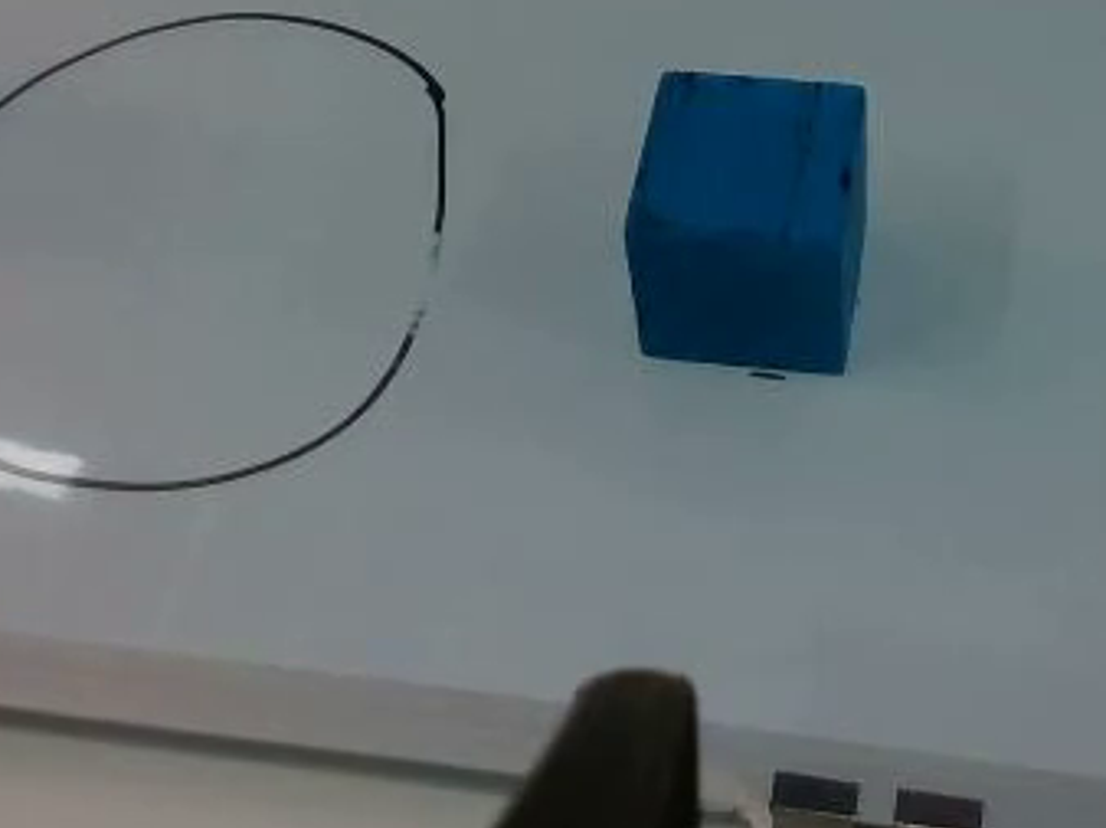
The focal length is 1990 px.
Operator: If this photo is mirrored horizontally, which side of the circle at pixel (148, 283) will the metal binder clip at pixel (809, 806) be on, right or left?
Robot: Left
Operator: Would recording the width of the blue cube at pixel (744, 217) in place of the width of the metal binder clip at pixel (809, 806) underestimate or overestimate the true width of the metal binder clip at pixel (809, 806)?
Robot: Overestimate
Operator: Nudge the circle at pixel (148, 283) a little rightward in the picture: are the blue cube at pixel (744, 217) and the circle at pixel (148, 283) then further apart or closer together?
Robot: Closer together
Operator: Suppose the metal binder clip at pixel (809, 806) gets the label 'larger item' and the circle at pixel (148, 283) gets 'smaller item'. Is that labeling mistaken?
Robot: Yes
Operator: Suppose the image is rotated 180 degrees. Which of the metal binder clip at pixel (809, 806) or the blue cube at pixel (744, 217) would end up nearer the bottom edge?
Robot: The blue cube
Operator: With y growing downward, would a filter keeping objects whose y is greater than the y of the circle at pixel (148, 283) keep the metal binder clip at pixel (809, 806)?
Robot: Yes
